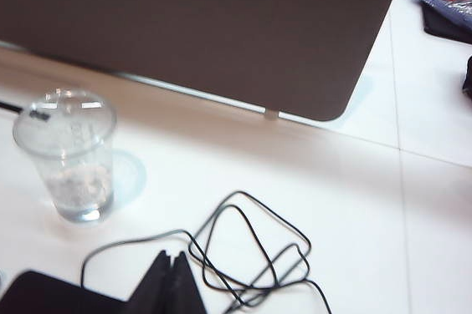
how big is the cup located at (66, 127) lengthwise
6 inches

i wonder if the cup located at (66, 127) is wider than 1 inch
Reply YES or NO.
YES

